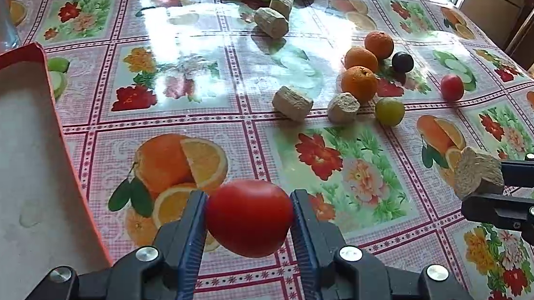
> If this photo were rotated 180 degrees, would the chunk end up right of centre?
no
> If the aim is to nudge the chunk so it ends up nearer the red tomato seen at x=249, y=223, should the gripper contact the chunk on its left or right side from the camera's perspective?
right
